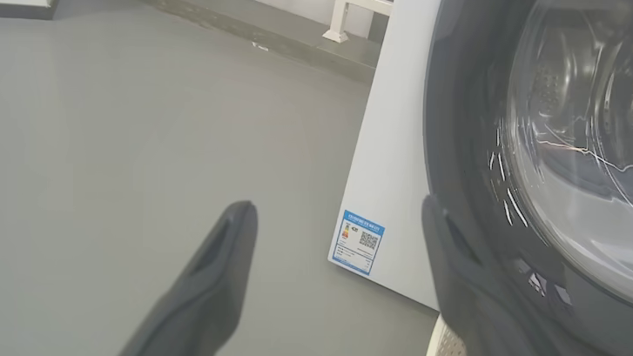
The spot at <613, 3> appears at a camera distance of 38.2 cm.
The camera is separated from the spot at <364, 162> by 56.1 cm.
Relative to the camera, the spot at <545, 11> sits at a depth of 39.3 cm.
